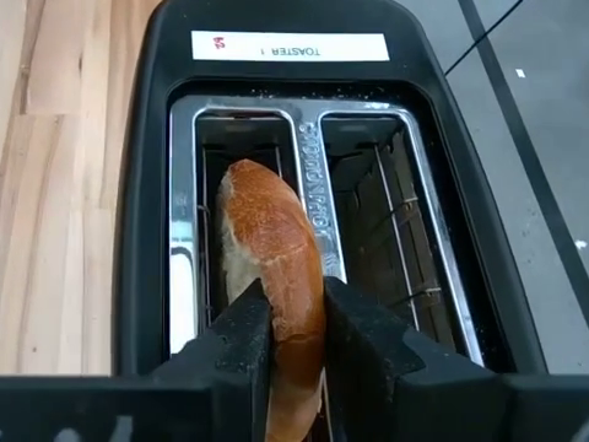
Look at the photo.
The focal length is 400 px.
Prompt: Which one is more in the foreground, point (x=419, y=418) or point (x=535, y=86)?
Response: Point (x=419, y=418)

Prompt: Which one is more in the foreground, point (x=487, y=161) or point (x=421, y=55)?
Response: Point (x=421, y=55)

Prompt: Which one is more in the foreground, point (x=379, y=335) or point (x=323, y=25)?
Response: Point (x=379, y=335)

